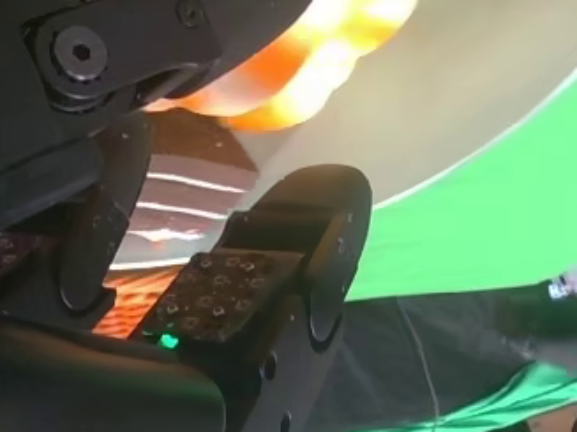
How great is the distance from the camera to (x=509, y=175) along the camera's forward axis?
509 mm

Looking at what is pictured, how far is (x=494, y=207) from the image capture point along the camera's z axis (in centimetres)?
55.9

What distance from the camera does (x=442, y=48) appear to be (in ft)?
0.75

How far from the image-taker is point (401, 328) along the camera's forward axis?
1.11 m

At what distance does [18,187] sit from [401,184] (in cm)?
17.7

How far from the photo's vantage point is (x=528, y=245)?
67.5cm

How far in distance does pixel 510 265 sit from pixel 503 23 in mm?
544

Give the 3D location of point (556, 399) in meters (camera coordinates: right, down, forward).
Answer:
(0.462, 0.318, 1.225)

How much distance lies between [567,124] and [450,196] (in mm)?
97

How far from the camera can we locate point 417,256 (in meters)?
0.62

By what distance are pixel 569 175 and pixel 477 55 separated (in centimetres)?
35.3

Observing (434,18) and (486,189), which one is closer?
(434,18)

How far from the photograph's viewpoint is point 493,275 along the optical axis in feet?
2.42

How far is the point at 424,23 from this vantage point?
0.754ft

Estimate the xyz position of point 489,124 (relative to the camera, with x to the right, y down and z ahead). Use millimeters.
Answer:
(64, -29, 223)

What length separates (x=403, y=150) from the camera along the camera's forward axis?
0.24 m

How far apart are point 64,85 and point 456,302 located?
1.15 metres

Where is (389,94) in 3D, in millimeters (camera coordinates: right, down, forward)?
(35, -43, 243)
